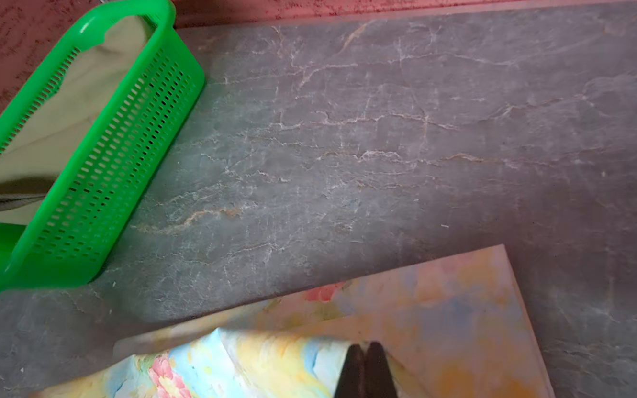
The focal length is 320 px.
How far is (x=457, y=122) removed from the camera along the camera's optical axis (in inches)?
10.57

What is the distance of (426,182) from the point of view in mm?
264

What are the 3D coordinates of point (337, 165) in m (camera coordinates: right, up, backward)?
(0.020, 0.031, -0.316)

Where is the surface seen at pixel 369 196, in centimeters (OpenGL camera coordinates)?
(4.7, 0.3, -28.6)

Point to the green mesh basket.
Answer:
(119,150)

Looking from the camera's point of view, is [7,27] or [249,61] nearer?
[249,61]

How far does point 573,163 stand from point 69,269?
19.66 inches

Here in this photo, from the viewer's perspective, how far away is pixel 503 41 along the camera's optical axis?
27.3cm

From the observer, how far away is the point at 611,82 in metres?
0.216

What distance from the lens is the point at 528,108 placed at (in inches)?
9.48

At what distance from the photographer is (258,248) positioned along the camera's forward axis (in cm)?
32.8

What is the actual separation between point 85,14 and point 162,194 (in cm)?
38.4

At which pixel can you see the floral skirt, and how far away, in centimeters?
(229,388), 23.7 centimeters

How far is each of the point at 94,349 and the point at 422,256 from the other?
1.189 feet

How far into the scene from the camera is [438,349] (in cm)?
20.1

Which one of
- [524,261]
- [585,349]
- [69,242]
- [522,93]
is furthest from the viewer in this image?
[69,242]

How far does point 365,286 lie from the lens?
0.240 metres

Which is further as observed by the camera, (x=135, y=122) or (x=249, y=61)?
(x=249, y=61)

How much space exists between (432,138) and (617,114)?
13.5cm
